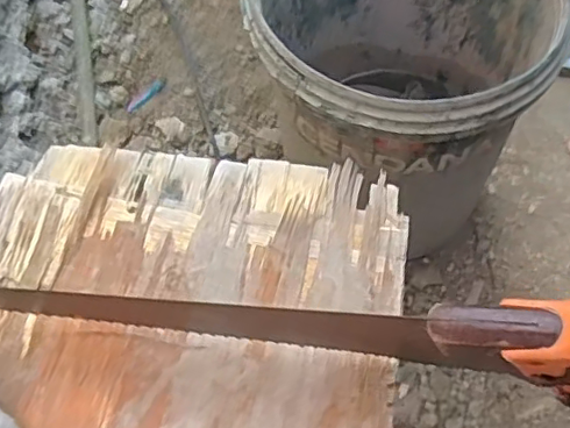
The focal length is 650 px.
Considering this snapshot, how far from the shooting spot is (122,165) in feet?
1.744

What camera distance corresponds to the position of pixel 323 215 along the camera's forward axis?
0.486 meters

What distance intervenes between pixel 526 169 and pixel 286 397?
0.617 meters

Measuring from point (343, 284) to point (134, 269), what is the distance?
0.484 ft

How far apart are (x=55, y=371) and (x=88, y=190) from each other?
0.131 m

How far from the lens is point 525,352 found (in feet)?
1.009

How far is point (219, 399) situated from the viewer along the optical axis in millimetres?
435

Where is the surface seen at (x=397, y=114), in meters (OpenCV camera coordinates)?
(0.096, -0.084, 0.536)

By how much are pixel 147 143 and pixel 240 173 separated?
49.2cm

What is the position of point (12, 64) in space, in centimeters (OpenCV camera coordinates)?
(-36.6, -20.9, 95.6)

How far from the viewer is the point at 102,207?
0.513 meters

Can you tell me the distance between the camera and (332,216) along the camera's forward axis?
0.484 meters

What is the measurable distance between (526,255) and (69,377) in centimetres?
62.9

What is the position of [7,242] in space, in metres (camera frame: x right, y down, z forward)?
(-0.193, 0.018, 0.507)

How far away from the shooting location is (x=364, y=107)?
541mm

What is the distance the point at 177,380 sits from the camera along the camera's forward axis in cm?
44.2

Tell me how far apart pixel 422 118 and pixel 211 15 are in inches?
24.51

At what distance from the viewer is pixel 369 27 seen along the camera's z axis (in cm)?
88.6
